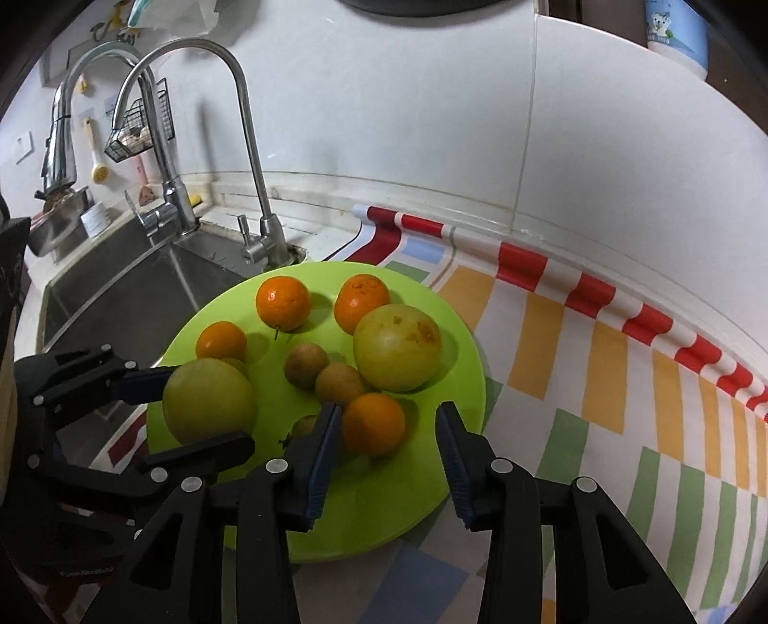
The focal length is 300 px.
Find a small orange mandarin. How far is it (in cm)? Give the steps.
Position in the image: (373, 424)
Opposite edges: (373, 392), (373, 458)
Apparent span = 458 - 392 = 66 px
True span: about 3.2 cm
Depth = focal length * true span / apparent span = 300 * 3.2 / 66 = 14.5 cm
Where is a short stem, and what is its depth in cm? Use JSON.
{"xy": [277, 333], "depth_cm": 19.9}
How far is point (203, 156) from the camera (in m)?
0.407
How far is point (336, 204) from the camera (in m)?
0.316
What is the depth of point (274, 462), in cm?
7.6
